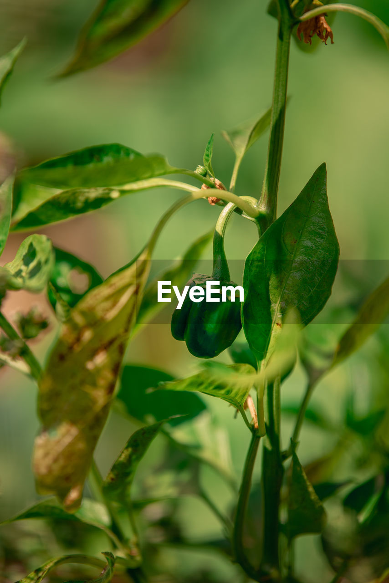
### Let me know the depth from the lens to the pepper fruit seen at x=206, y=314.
24.7cm

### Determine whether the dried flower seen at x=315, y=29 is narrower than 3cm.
yes

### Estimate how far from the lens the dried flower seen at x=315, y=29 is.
25.5cm

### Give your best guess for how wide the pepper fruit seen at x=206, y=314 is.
2.3cm

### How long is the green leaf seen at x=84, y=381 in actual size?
9.0cm

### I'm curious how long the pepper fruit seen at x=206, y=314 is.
6.2cm

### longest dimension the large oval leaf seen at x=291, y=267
7.5cm

